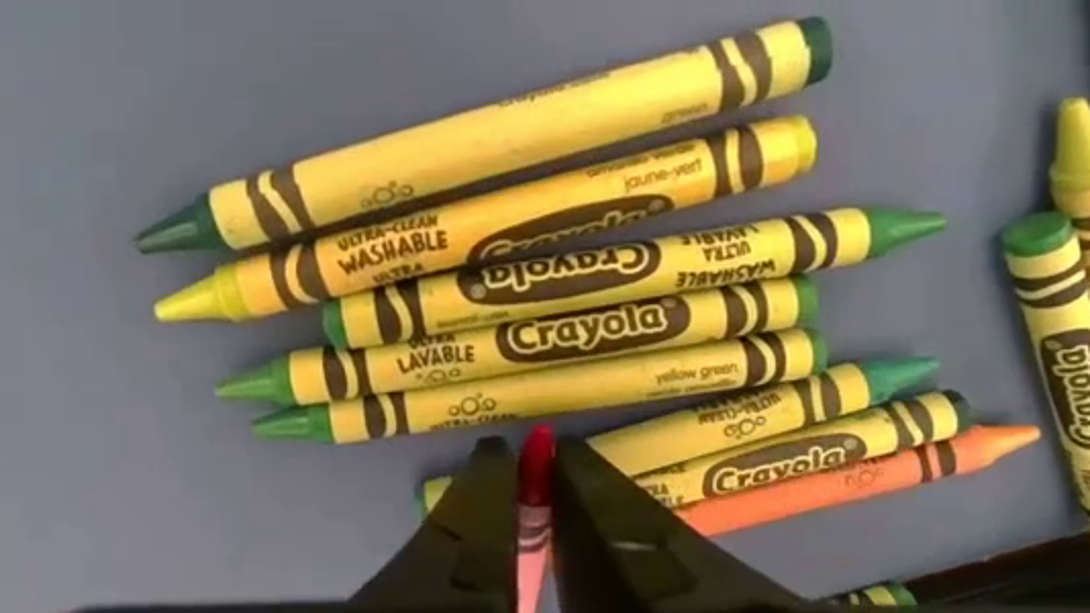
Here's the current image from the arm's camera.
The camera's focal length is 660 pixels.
Prompt: Quick check: how far is the yellow crayon @ column 497, row 225 from the orange crayon @ column 958, row 456 (mm)?
Response: 101 mm

Prompt: How much does the yellow crayon @ column 497, row 225 measure along its longest side (mm)?
Response: 97 mm

Prompt: Which is nearer in depth, the yellow crayon @ column 497, row 225 or the orange crayon @ column 958, row 456?
Response: the yellow crayon

